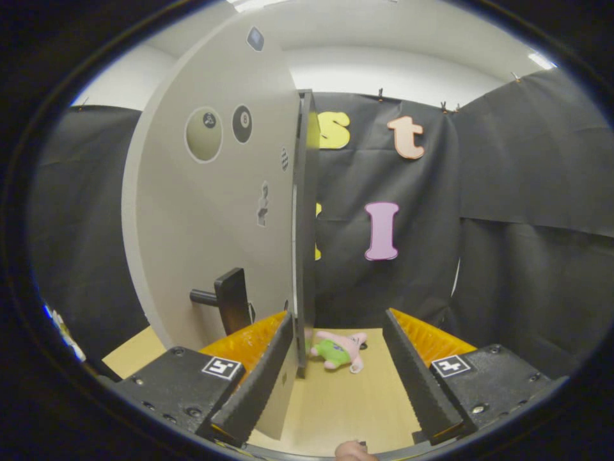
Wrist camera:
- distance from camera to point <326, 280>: 989 millimetres.
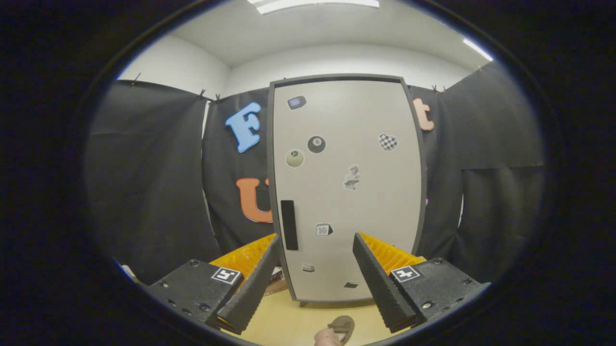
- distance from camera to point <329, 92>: 347 millimetres.
